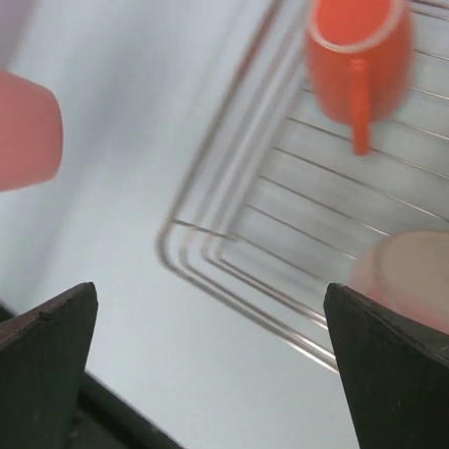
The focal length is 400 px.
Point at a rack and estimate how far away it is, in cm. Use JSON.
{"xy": [277, 209], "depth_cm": 39.0}
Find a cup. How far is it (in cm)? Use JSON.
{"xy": [358, 40], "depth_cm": 25.2}
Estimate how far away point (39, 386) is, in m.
0.101
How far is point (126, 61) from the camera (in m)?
0.478
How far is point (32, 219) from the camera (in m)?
0.515
